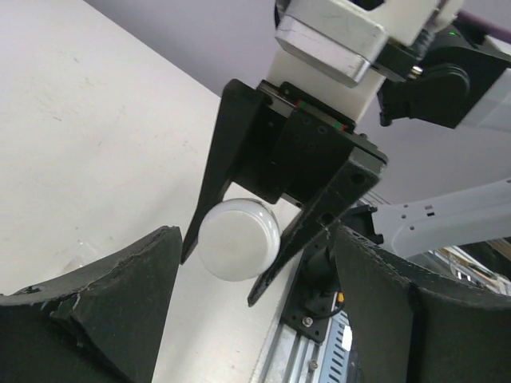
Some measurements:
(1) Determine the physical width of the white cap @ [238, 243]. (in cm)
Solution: 4.5 cm.
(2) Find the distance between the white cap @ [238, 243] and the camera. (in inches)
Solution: 6.7 in.
